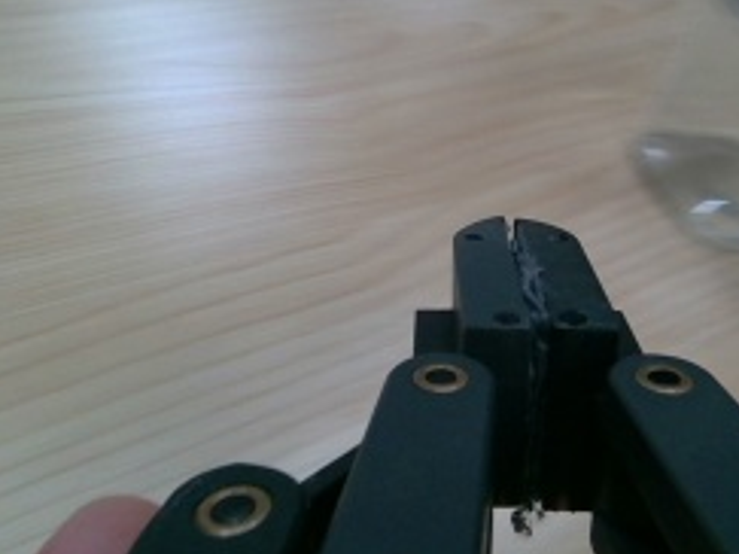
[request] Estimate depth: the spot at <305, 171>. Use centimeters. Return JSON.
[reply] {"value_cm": 21.3}
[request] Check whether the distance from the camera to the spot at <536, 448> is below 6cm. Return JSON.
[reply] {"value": false}
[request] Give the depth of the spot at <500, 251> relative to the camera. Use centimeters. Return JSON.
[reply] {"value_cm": 10.1}
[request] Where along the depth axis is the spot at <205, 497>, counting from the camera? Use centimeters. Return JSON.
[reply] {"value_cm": 6.3}
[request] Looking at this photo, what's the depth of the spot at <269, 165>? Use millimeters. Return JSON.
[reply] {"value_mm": 212}
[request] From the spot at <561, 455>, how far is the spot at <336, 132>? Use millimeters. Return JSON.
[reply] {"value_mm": 166}
